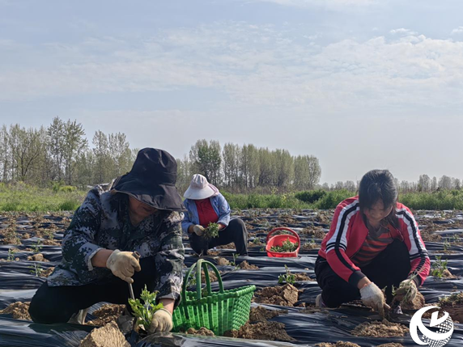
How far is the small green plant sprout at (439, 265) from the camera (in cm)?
406.6
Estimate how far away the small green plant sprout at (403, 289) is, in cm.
277.4
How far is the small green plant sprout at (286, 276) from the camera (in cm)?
389.5
